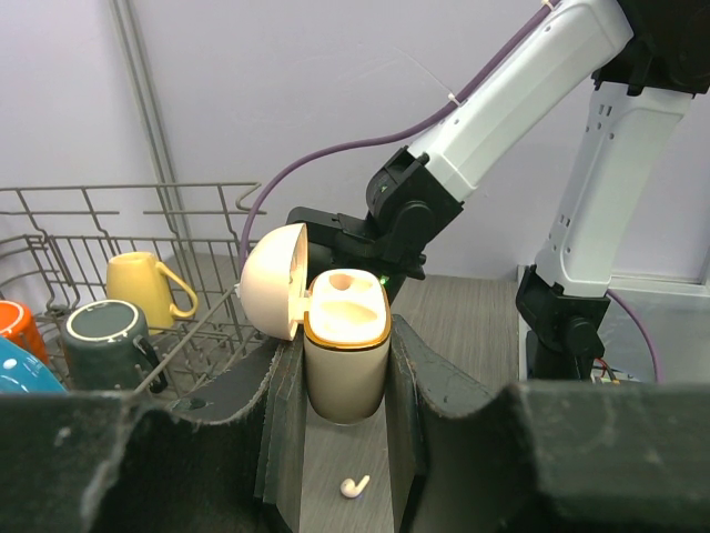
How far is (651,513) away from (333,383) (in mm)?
84

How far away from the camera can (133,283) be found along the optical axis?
56.2 centimetres

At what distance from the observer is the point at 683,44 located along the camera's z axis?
1.027ft

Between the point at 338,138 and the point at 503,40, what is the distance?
1.006 ft

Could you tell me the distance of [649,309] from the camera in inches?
25.66

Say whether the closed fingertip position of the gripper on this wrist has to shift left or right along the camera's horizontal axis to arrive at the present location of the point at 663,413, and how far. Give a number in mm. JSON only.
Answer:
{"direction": "right", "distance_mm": 27}

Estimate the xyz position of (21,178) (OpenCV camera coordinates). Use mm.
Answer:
(-517, -140, 665)

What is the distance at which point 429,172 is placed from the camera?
13.79 inches

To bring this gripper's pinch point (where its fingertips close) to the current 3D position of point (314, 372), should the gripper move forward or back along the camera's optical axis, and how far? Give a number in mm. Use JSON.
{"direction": "back", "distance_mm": 40}

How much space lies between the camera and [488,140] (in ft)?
1.15

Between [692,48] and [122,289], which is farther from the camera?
[122,289]

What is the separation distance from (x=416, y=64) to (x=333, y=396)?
696 mm

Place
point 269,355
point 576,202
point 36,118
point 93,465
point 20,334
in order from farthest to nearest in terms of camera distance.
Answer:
point 36,118, point 20,334, point 576,202, point 269,355, point 93,465

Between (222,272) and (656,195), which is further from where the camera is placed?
(222,272)

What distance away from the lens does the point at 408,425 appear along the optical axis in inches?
2.87

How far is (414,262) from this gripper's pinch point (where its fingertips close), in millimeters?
236

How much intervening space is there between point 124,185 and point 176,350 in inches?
11.55

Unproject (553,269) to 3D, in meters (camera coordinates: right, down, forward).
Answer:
(0.199, 0.000, 0.438)

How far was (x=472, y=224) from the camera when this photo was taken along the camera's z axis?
30.96 inches

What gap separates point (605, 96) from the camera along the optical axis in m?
0.37

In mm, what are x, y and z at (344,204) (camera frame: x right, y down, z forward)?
(-22, -122, 834)

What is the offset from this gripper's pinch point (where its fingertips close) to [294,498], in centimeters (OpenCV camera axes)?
(-1.1, 3.4, -5.1)

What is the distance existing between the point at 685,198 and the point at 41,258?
102.3cm

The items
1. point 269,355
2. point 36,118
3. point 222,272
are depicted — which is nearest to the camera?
point 269,355

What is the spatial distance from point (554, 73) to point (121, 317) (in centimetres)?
48.6

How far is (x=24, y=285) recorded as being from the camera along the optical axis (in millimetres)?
688
